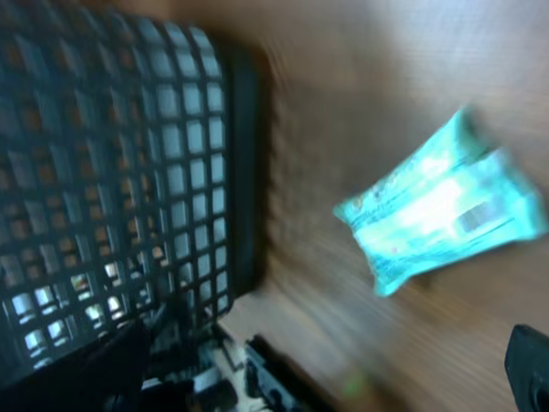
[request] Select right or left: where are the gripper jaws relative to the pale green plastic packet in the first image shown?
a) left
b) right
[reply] a
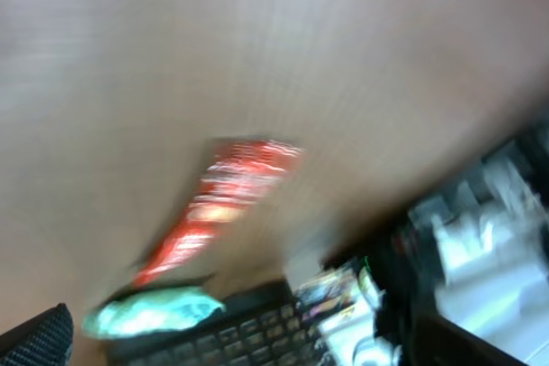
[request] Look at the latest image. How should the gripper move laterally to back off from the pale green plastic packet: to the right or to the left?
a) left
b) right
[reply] b
